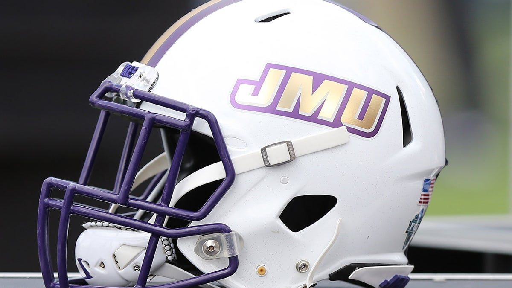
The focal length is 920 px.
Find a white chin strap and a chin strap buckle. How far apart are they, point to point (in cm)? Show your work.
White chin strap: at (247, 160), depth ≈ 87.5 cm
Chin strap buckle: at (278, 153), depth ≈ 87.5 cm
Offset across the image ≈ 3.0 cm
Depth offset = 87.5 − 87.5 = 0.0 cm
Distance = √(offset across the image² + depth offset²) = √(3.0² + 0.0²) = 3.0 cm
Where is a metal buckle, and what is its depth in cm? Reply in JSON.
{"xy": [276, 144], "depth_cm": 87.7}
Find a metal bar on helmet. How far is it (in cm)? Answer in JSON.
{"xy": [177, 161], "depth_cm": 85.6}
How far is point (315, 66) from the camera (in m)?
0.894
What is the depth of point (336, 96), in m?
0.890
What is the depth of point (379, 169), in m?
0.903
